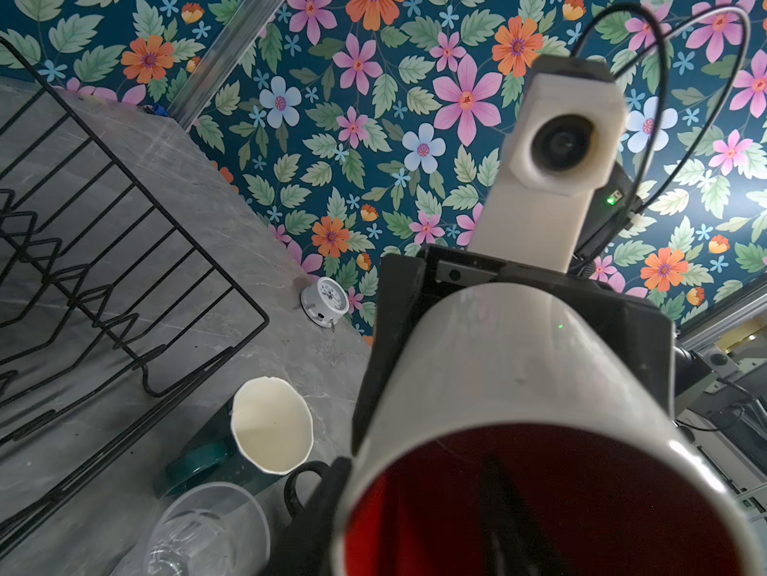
Is the mug @ <253, 443> left or right of the robot hand? left
How far from the tips of my gripper is the dish rack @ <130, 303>? Use centimeters. 41.8 centimetres
If we only count the gripper's forward direction, how far is the mug @ <253, 443> from the fingertips? Use centimeters. 12.6 centimetres
